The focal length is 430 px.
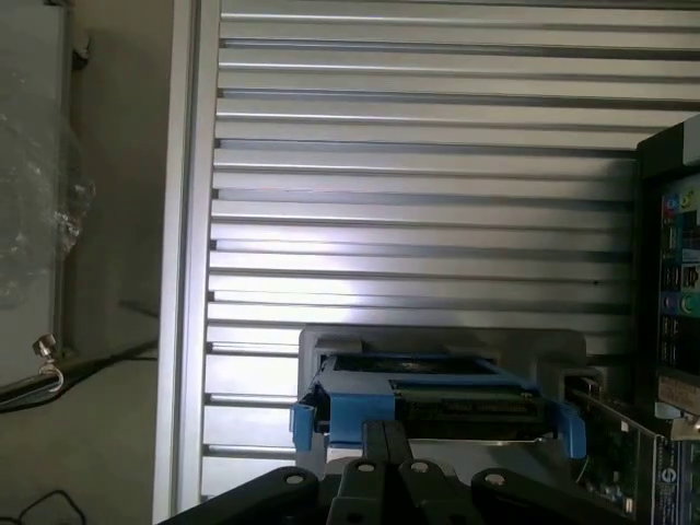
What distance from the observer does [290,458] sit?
0.33m

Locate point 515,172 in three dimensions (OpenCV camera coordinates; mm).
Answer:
(128, -73, 329)

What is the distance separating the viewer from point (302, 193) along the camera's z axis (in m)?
0.33

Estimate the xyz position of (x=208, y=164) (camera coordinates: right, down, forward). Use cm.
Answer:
(-11.0, -8.1, 33.7)

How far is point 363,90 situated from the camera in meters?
0.34

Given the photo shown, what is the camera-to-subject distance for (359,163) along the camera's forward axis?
333 millimetres

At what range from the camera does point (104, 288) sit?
1183mm

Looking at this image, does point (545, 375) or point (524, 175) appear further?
point (524, 175)

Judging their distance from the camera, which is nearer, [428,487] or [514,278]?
[428,487]

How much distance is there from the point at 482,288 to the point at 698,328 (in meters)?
0.14

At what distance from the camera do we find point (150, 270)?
3.858 feet

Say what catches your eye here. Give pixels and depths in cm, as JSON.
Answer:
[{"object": "disk", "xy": [427, 407], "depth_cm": 17.4}]

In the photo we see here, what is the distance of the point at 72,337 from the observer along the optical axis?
46.65 inches

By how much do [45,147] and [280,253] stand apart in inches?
40.58

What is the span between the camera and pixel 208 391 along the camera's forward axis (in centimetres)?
33.2

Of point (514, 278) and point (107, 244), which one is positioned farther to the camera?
point (107, 244)

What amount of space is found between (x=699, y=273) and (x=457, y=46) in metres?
0.23

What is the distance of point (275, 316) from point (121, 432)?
1.10 m
